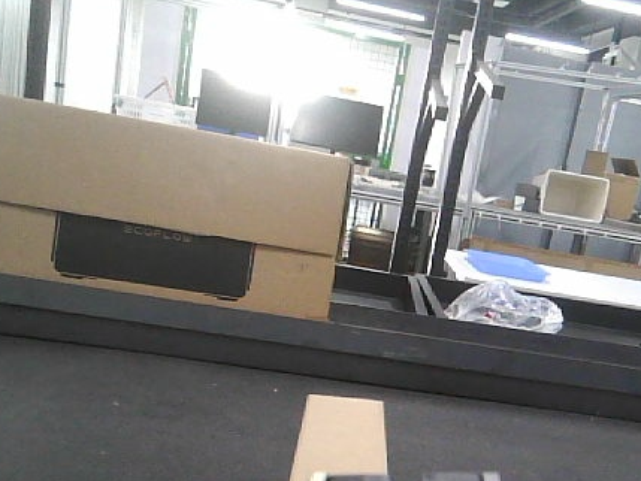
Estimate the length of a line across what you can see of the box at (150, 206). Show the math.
Physical size ≈ 21.9 cm
Opposite edges: (136, 292), (164, 124)
Size in the image = √((164 - 136)² + (292 - 124)²) = 170 px
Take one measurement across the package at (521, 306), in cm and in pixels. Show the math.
Physical size ≈ 25.0 cm
Opposite edges: (459, 297), (561, 312)
Size in the image = √((561 - 459)² + (312 - 297)²) = 103 px
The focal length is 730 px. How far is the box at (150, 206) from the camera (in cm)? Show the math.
Depth = focal length × physical size / size in the image = 730 × 21.9 / 170 = 94.0 cm
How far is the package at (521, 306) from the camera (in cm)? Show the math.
Depth = focal length × physical size / size in the image = 730 × 25.0 / 103 = 177.2 cm
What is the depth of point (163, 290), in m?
0.967
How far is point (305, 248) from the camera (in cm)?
97.3
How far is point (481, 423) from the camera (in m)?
0.930
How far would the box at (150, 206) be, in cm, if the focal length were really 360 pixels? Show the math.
Depth = focal length × physical size / size in the image = 360 × 21.9 / 170 = 46.4 cm
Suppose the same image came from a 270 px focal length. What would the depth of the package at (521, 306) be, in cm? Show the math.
Depth = focal length × physical size / size in the image = 270 × 25.0 / 103 = 65.5 cm
